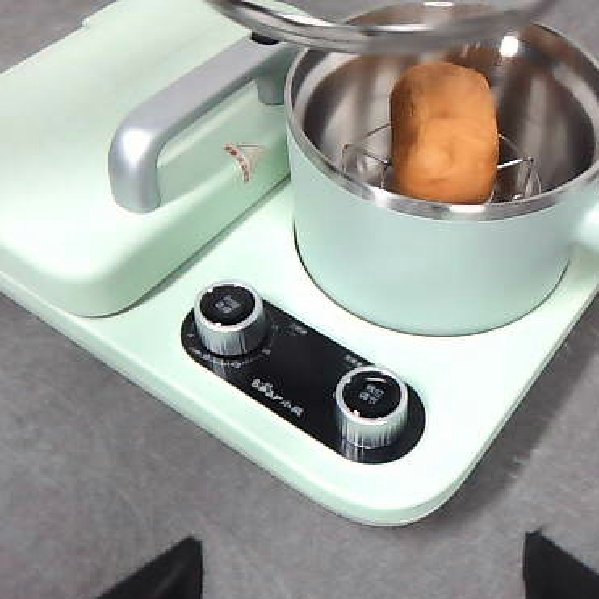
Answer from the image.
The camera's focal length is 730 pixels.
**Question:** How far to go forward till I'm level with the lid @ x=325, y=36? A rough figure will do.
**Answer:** 23 cm

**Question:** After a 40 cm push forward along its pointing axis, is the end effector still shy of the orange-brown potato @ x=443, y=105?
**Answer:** nope

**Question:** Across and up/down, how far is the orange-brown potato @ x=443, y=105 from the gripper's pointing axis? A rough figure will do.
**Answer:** right by 4 cm, up by 7 cm

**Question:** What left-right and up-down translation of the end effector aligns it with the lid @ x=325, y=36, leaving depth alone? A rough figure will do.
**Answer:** left by 2 cm, up by 10 cm

